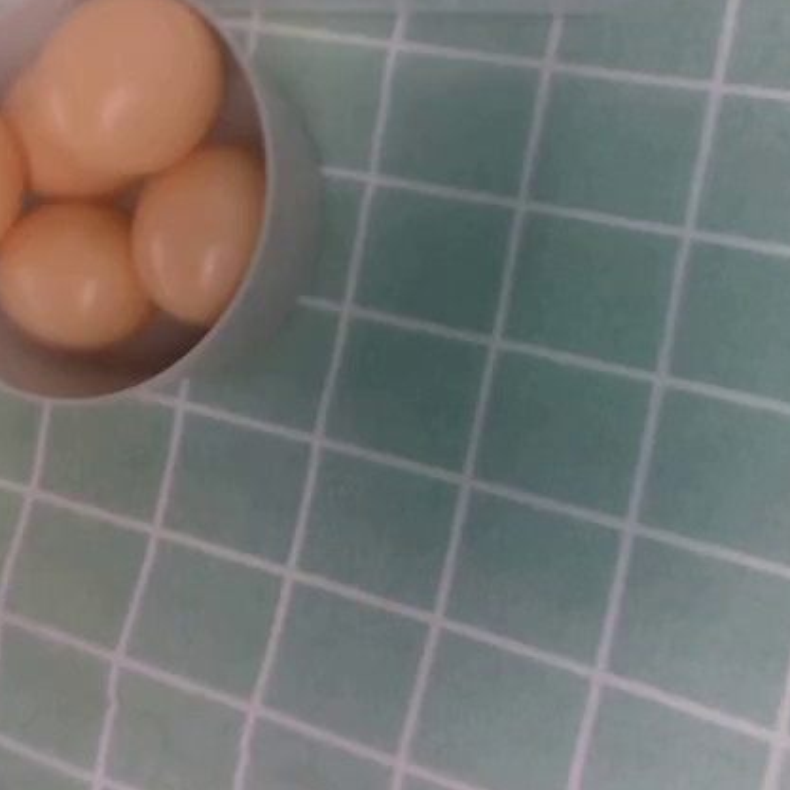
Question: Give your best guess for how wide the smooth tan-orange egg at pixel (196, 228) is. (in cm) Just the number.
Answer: 3.3

